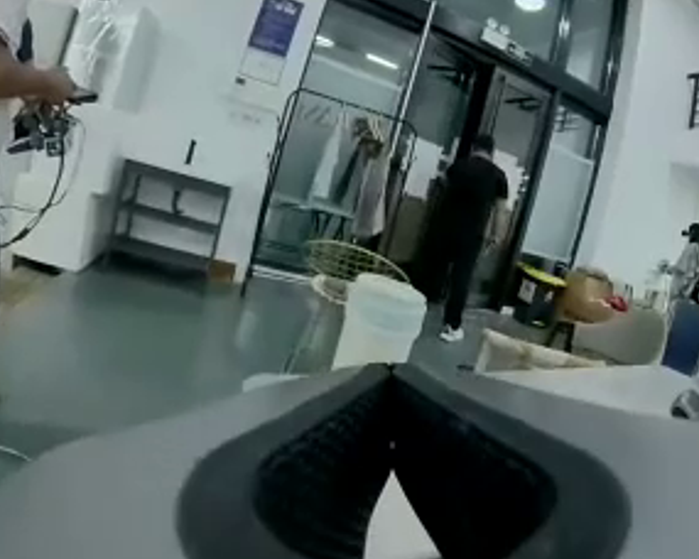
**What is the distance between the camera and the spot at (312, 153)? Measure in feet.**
9

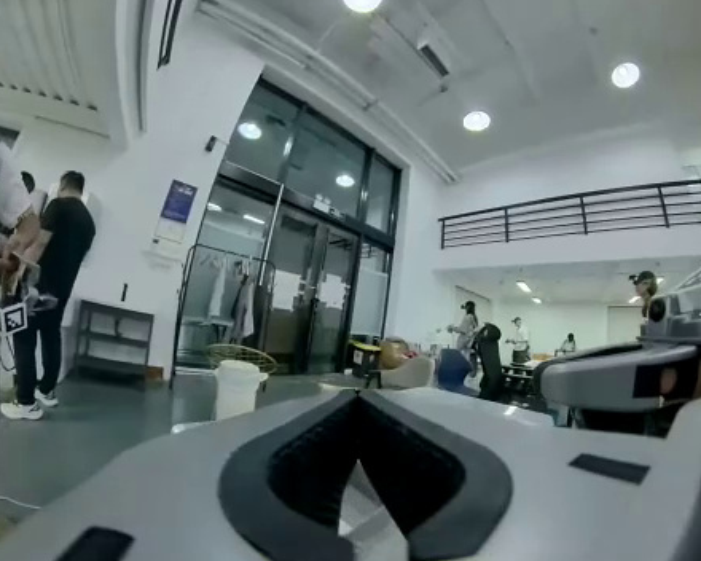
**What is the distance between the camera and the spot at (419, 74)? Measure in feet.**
11

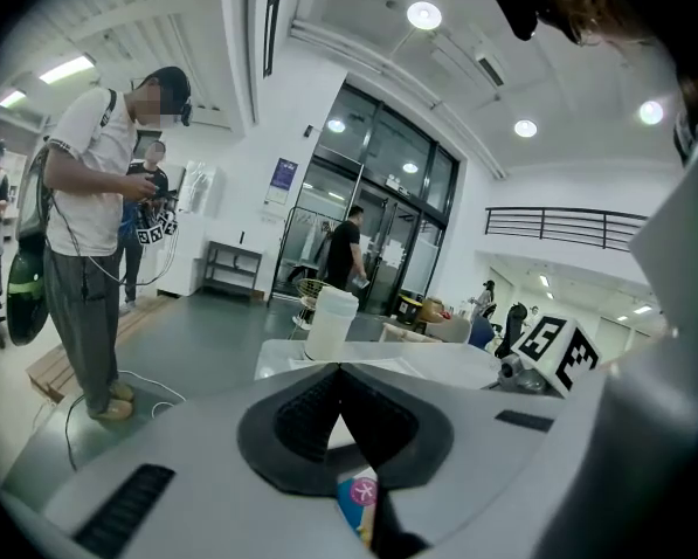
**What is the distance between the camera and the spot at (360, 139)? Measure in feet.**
9

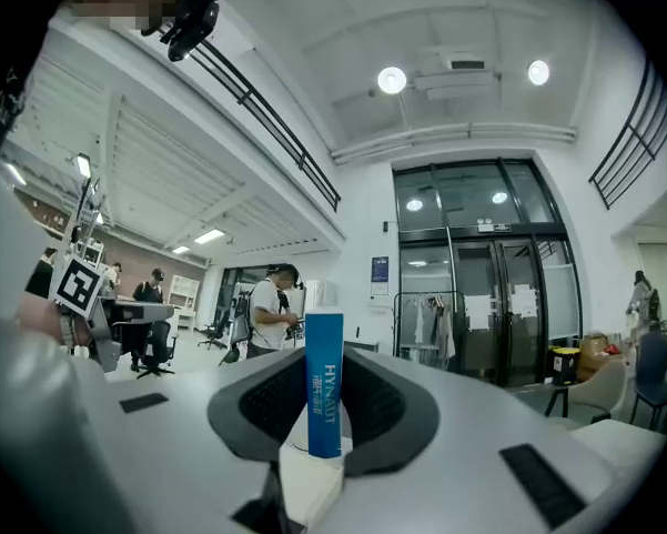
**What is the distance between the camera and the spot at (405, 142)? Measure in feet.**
10

